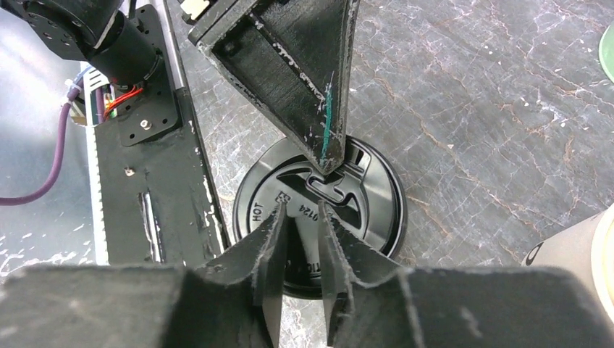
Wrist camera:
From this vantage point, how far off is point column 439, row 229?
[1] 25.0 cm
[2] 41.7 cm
1

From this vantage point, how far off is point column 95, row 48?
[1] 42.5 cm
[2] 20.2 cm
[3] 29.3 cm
3

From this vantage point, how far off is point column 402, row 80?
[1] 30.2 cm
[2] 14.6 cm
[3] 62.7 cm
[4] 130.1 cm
1

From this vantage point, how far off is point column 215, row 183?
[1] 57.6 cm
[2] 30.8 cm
2

